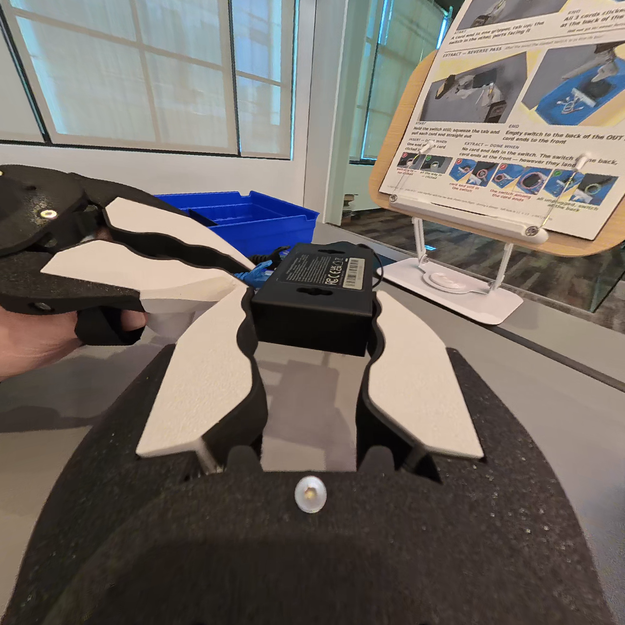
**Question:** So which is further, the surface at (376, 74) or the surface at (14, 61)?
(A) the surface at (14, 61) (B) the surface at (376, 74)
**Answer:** (B)

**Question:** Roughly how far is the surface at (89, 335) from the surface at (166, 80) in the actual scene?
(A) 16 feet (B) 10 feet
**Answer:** (B)

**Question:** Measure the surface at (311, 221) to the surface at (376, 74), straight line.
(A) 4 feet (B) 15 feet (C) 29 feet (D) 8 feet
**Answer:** (B)

